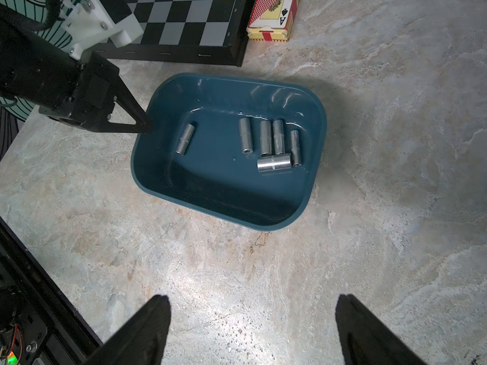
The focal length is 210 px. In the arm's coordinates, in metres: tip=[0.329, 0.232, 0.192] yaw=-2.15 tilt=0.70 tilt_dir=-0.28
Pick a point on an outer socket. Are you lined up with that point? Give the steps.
Outer socket: pixel (245, 123)
Where the gripper would land if it went straight down: (284, 259)
Offset right in the picture ~ -0.050 m
Offset up in the picture ~ 0.177 m
Picture right, in the arm's axes = (cos(yaw), sin(yaw)) = (cos(-2.15), sin(-2.15)) = (-0.547, -0.837)
Picture up, in the arm's axes = (-sin(yaw), cos(yaw)) = (0.837, -0.547)
Move = offset right * picture right + offset up * picture up = -0.050 * (-0.547, -0.837) + 0.177 * (0.837, -0.547) = (0.175, -0.055) m
Goal = tip + move = (0.329, 0.232) + (0.175, -0.055) = (0.504, 0.177) m
Distance to move = sqrt(0.175**2 + (-0.055)**2) = 0.183 m
Lined up (within 0.02 m)? 0.183 >= 0.02, so no
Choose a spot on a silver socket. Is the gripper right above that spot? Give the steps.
Silver socket: pixel (266, 124)
Where the gripper would land if it went straight down: (284, 259)
Offset right in the picture ~ -0.020 m
Offset up in the picture ~ 0.172 m
Picture right, in the arm's axes = (cos(yaw), sin(yaw)) = (cos(-2.15), sin(-2.15)) = (-0.547, -0.837)
Picture up, in the arm's axes = (-sin(yaw), cos(yaw)) = (0.837, -0.547)
Move = offset right * picture right + offset up * picture up = -0.020 * (-0.547, -0.837) + 0.172 * (0.837, -0.547) = (0.155, -0.077) m
Goal = tip + move = (0.329, 0.232) + (0.155, -0.077) = (0.484, 0.155) m
Distance to move = sqrt(0.155**2 + (-0.077)**2) = 0.173 m
Lined up (within 0.02 m)? 0.173 >= 0.02, so no
